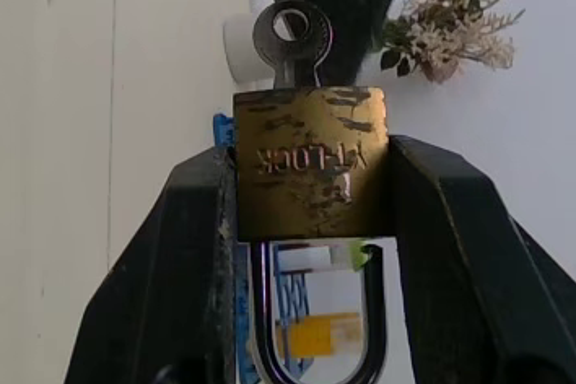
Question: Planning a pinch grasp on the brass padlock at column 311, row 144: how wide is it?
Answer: 0.9 inches

